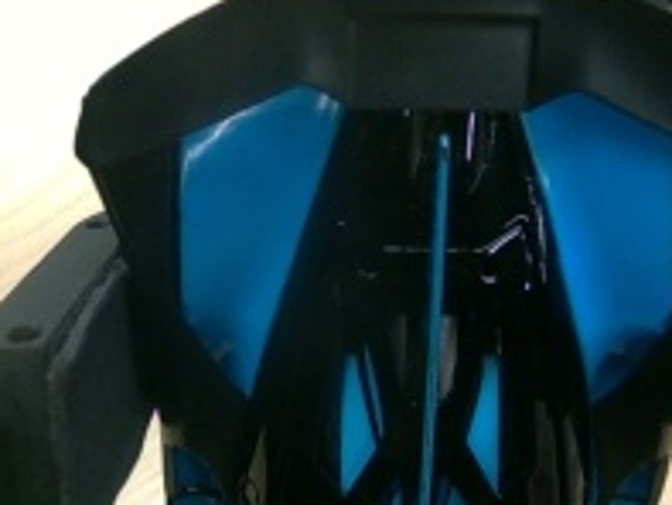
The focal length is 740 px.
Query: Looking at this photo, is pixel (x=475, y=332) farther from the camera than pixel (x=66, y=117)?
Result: No.
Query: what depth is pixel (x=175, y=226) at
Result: 7.5 centimetres.
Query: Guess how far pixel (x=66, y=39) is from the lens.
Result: 25.7 centimetres.
